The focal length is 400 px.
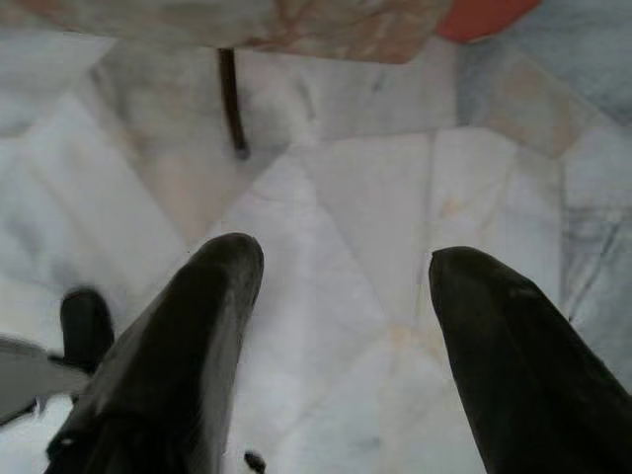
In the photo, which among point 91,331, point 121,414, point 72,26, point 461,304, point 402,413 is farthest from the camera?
point 402,413

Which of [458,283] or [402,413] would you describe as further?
[402,413]

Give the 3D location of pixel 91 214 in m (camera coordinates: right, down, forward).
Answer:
(-0.346, -0.028, 0.629)

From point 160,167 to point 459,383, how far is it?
0.632 metres

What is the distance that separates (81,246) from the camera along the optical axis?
24.69 inches

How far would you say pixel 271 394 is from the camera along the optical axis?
2.128 feet

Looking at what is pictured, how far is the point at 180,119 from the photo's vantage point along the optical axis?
0.641 metres

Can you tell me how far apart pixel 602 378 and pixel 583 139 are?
857 millimetres

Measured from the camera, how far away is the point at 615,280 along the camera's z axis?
0.689 m

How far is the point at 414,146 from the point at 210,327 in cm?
65.5

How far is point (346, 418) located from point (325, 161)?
42.7 cm

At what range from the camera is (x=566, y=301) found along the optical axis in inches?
26.83

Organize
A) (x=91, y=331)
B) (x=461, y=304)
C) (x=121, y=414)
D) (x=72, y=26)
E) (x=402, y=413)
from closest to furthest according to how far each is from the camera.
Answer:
1. (x=121, y=414)
2. (x=461, y=304)
3. (x=72, y=26)
4. (x=91, y=331)
5. (x=402, y=413)

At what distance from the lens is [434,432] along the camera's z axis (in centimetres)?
66.2

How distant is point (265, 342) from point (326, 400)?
141mm

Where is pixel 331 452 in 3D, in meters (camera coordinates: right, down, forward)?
(0.037, 0.366, 0.655)

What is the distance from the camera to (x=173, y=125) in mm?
641

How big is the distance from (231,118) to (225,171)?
0.117 meters

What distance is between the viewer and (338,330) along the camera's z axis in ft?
2.146

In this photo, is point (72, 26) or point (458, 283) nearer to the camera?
point (458, 283)

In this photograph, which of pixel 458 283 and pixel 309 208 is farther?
pixel 309 208

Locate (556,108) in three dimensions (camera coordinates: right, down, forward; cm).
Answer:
(47.8, -24.0, 75.4)

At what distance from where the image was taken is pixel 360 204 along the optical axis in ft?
2.164
